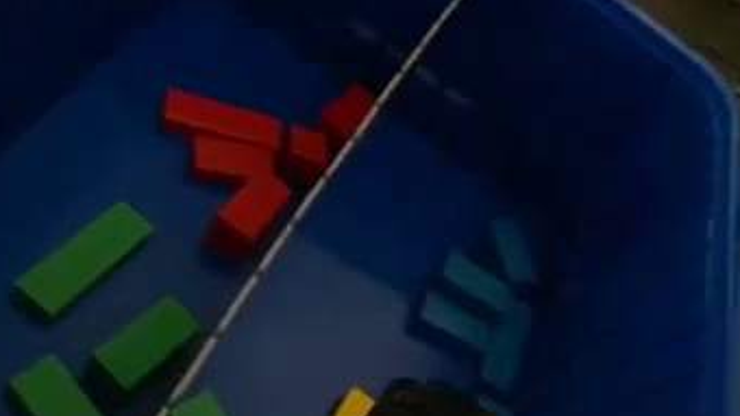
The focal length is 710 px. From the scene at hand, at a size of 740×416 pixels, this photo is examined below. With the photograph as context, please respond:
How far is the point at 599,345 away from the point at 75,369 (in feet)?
1.055

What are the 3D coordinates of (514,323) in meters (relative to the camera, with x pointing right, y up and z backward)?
(0.112, -0.090, -0.542)

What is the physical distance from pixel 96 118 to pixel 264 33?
0.607ft

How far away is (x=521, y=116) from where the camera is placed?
56.6 cm

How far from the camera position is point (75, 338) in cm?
40.7

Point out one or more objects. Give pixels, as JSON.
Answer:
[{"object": "thin divider", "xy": [290, 231]}, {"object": "yellow block", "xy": [347, 412]}]

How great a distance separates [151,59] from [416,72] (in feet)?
0.690

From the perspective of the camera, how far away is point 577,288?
0.520 m

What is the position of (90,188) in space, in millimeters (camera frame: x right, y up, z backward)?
(-186, 12, -468)

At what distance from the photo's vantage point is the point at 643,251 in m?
0.468

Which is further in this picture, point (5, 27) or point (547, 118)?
point (547, 118)

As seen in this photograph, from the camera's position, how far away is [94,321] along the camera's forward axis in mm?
419

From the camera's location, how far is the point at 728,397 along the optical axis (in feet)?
1.082

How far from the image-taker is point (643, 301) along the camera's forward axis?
1.416 ft

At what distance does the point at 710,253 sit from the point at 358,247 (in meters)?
0.247

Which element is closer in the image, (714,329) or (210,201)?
(714,329)

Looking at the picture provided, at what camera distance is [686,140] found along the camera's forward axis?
484 millimetres
